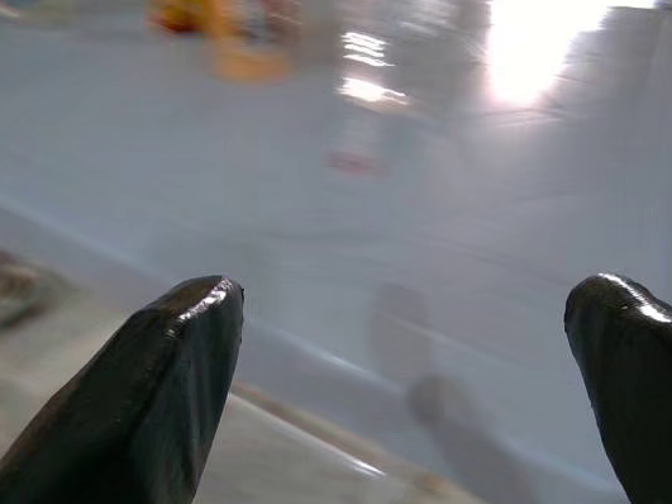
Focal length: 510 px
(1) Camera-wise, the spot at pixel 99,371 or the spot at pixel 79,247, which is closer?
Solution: Between the spot at pixel 99,371 and the spot at pixel 79,247, the lens is nearest to the spot at pixel 99,371.
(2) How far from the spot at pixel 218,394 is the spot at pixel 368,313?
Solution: The spot at pixel 218,394 lies at a distance from the spot at pixel 368,313 of about 0.133m.
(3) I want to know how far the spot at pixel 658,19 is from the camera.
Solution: The spot at pixel 658,19 sits 0.832m from the camera.
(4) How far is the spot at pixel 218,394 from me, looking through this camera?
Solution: The estimated depth of the spot at pixel 218,394 from the camera is 0.091m.
